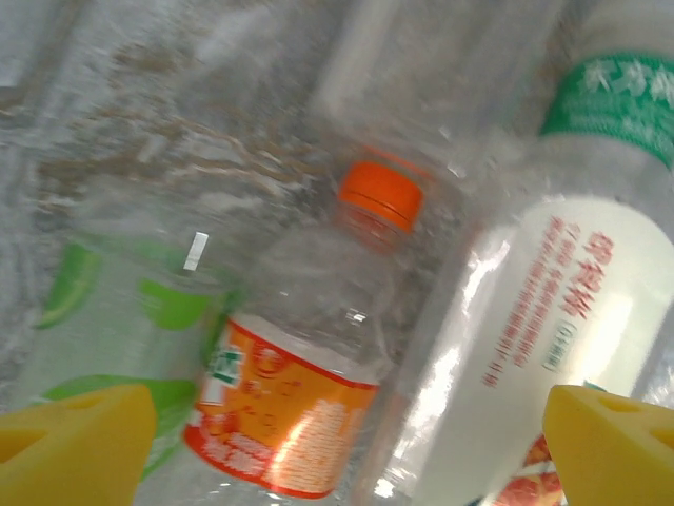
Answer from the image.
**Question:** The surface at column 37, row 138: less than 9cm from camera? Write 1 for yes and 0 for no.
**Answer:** 0

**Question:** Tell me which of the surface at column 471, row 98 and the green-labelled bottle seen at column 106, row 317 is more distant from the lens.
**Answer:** The surface at column 471, row 98.

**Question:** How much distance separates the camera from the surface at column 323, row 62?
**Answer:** About 17.9cm.

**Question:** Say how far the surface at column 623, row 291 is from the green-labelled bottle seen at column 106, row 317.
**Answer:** About 14.9cm.

